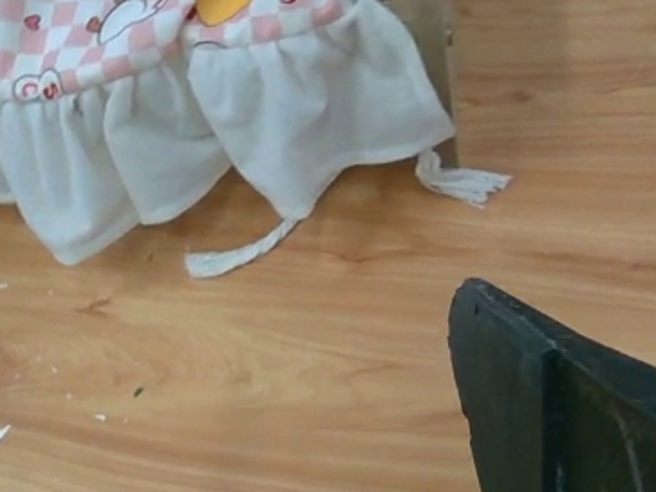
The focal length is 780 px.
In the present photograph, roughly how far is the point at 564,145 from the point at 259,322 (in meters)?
0.20

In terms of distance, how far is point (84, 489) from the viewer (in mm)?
418

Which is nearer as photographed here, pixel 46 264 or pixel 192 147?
pixel 192 147

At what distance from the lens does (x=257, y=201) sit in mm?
487

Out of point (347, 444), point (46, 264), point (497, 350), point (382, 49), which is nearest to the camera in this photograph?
point (497, 350)

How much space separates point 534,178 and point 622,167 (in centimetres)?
4.7

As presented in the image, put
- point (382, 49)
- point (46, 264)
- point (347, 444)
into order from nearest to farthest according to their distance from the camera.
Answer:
point (382, 49) → point (347, 444) → point (46, 264)

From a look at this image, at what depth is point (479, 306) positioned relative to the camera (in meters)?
0.13

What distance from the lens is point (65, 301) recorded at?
479 millimetres

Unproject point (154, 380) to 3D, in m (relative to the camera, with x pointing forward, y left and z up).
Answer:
(0.442, 0.100, -0.077)

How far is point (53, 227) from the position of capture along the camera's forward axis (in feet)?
1.41

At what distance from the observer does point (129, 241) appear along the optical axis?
1.611 ft

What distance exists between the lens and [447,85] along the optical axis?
392 millimetres

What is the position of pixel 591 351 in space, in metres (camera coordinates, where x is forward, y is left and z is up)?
(0.101, -0.032, -0.013)

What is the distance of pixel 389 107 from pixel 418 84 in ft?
0.06

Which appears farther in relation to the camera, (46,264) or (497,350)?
(46,264)

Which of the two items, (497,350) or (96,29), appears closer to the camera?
(497,350)

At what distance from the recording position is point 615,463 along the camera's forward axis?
85mm

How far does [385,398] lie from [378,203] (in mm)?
119

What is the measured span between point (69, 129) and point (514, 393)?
13.58 inches

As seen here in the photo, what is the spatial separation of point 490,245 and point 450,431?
106mm

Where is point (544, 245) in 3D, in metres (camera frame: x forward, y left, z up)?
(0.437, -0.116, 0.001)

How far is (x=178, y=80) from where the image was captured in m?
0.40
